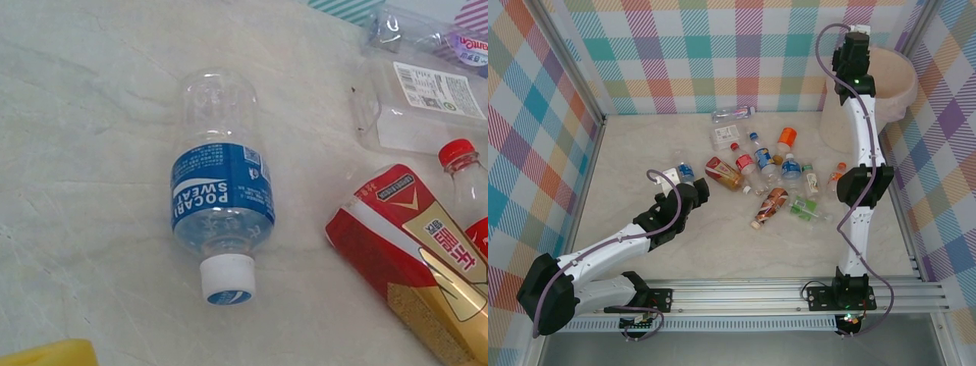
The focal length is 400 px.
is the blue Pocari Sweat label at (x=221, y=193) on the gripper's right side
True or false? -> false
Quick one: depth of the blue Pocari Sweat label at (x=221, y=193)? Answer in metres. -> 0.223
